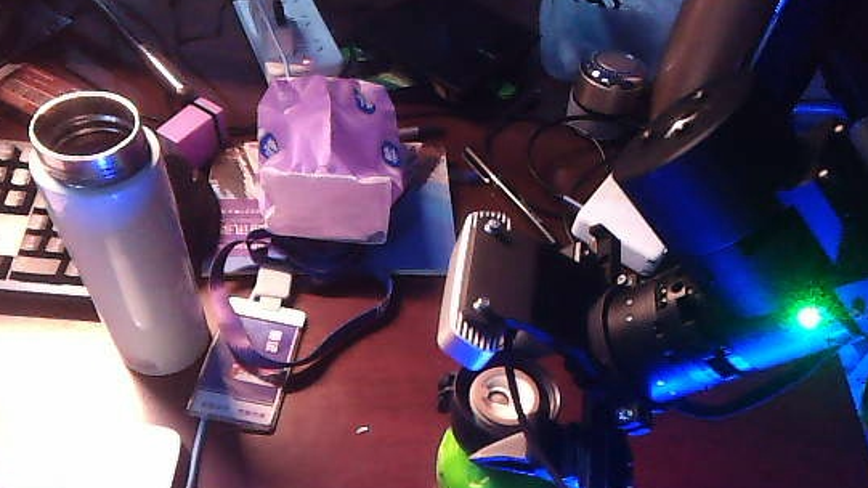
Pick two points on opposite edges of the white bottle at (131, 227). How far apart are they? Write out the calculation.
Real size ≈ 6.5 cm
Opposite edges: (71, 254), (176, 208)
Size in the image = √((176 - 71)² + (254 - 208)²) = 115 px
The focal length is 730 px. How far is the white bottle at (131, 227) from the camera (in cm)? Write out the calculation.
Depth = focal length × real size / size in the image = 730 × 6.5 / 115 = 41.3 cm
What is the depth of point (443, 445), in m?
0.463
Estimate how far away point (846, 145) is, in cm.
27.1
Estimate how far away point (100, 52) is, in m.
0.726
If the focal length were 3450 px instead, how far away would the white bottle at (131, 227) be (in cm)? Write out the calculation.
Depth = focal length × real size / size in the image = 3450 × 6.5 / 115 = 195.0 cm
